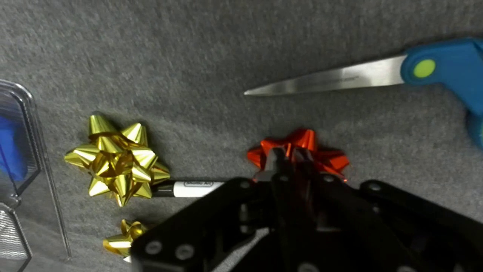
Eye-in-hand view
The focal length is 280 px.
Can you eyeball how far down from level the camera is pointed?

53 degrees

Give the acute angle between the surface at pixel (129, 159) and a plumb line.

57 degrees

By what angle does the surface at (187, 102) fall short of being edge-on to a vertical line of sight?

90 degrees

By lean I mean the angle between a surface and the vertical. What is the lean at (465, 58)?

88 degrees

